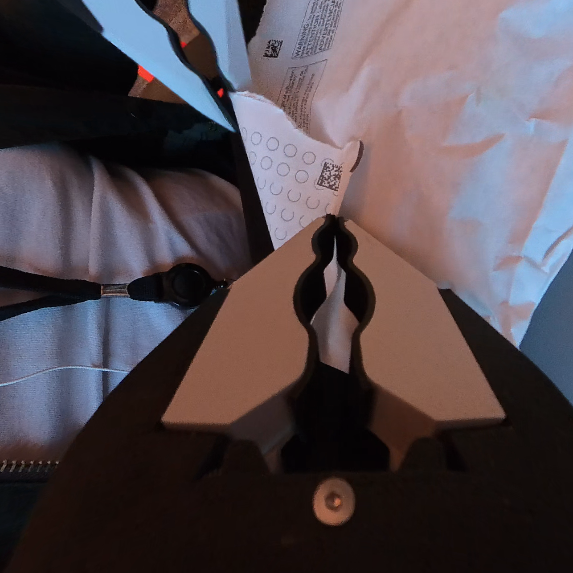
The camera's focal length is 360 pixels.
Please determine whether point (336, 495) is closer to the camera than the bag located at (468, 56). (Y/N)
Y.
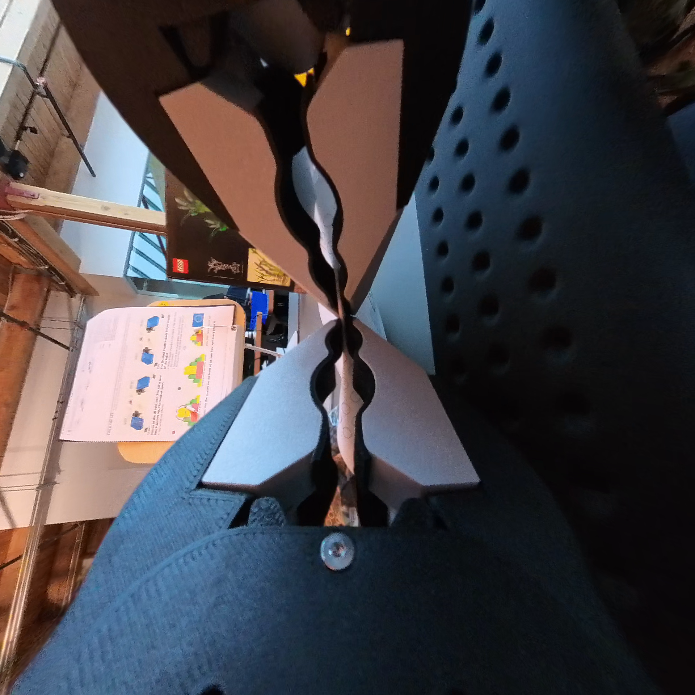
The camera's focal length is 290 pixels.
Please determine whether the thin white circle-printed sheet located at (346, 409) is closer to the camera than point (222, 630). (Y/N)
N.
